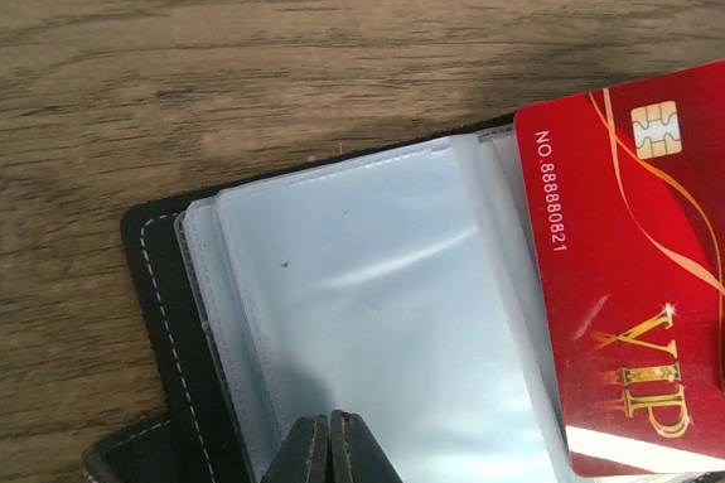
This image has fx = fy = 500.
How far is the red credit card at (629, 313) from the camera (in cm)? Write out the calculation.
Physical size ≈ 8.3 cm
Edge pixels: (619, 85), (636, 472)
Apparent size = √((636 - 619)² + (472 - 85)²) = 387 px
Distance from the camera = focal length × physical size / apparent size = 500 × 8.3 / 387 = 10.7 cm
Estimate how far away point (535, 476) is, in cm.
10.6
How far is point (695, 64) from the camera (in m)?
0.14
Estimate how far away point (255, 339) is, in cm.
9.5
